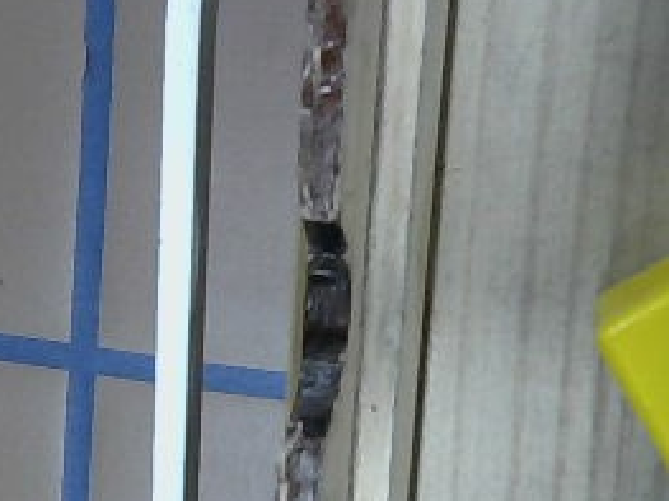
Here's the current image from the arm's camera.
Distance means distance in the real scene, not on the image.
Tell me the distance between the spot at pixel column 362, row 242 and the spot at pixel column 418, row 466. Reply in plain English.

About 77 mm apart.

Give an estimate of the distance between the spot at pixel column 136, row 245 and the spot at pixel column 403, row 194. Reply in plain English.

About 201 mm.

Is the spot at pixel column 319, row 75 nearer the camera than the spot at pixel column 136, row 245, or is it the reverse? Reply in plain English.

Pretty sure it's the spot at pixel column 319, row 75.

How do the spot at pixel column 362, row 242 and the spot at pixel column 568, row 438 compare, which is closer to the camera? Reply in plain English.

That's the spot at pixel column 362, row 242.

